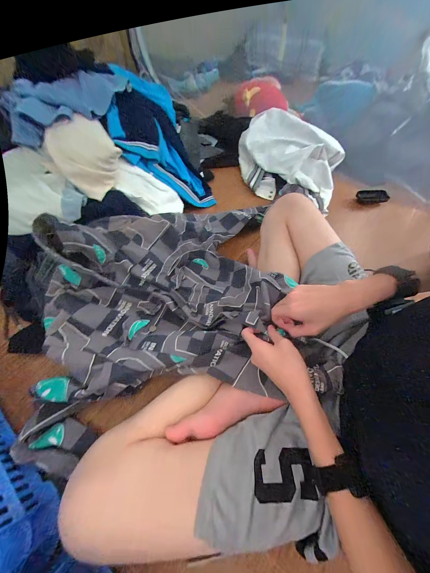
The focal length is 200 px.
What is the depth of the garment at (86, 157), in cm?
46.1
